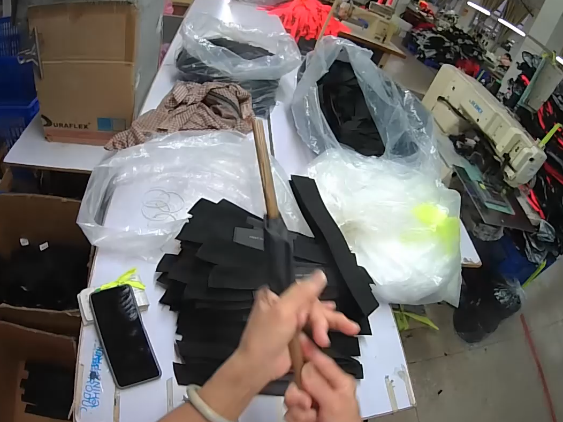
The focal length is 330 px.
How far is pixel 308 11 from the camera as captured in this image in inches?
77.87

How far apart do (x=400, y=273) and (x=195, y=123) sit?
0.625m

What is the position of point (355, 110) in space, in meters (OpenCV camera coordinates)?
(0.226, -0.306, 0.953)

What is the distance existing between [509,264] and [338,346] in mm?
1532

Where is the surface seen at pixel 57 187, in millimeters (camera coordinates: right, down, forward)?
(-725, -80, 884)

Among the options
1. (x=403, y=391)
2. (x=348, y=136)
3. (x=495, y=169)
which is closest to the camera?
(x=403, y=391)

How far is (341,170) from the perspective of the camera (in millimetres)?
678

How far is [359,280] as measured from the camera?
0.561 meters

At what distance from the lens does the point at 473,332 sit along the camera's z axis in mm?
1443

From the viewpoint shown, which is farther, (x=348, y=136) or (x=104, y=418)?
(x=348, y=136)

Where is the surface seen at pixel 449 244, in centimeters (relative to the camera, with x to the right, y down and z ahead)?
(37.0, 7.3, 65.3)

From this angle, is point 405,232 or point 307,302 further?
point 405,232

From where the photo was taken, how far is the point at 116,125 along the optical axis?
793 millimetres

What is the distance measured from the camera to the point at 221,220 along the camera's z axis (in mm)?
561

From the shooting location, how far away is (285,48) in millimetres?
1103

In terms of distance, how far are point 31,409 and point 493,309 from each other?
2.057 meters

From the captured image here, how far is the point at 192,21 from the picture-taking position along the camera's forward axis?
948 millimetres

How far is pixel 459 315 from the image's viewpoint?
1494mm

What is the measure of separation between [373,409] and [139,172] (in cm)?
69.1

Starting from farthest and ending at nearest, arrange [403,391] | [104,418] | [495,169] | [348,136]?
[495,169], [348,136], [403,391], [104,418]

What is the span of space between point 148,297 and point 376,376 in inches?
17.28

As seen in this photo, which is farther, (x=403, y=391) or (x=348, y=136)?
(x=348, y=136)

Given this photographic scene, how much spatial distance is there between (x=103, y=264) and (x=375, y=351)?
54.4 centimetres
